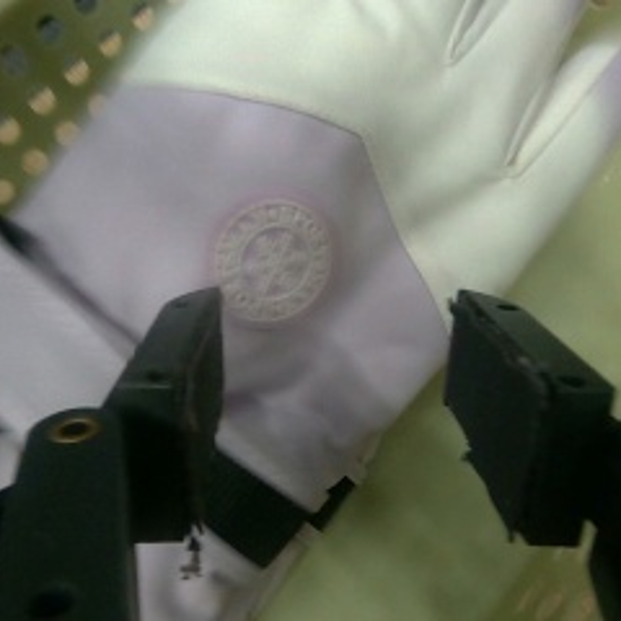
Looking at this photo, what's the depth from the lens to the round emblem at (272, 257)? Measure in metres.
0.11

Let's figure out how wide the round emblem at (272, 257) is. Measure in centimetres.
2

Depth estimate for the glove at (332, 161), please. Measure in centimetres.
12

